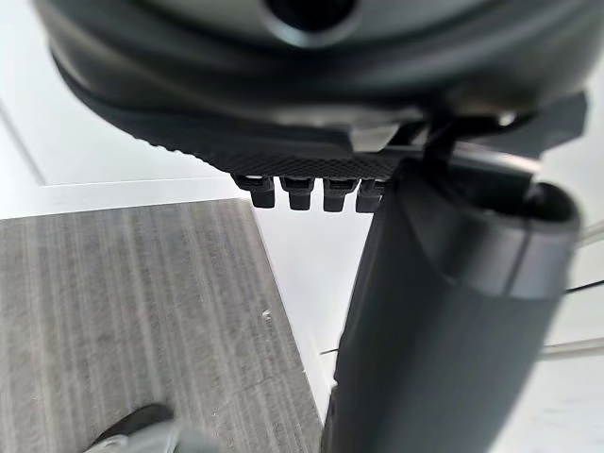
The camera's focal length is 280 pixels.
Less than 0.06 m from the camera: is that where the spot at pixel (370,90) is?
Yes
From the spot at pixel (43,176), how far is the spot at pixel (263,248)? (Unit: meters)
0.424
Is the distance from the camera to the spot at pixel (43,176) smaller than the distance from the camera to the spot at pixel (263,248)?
Yes
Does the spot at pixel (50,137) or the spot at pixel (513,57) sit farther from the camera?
spot at pixel (50,137)
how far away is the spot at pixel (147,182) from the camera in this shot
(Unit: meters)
0.572
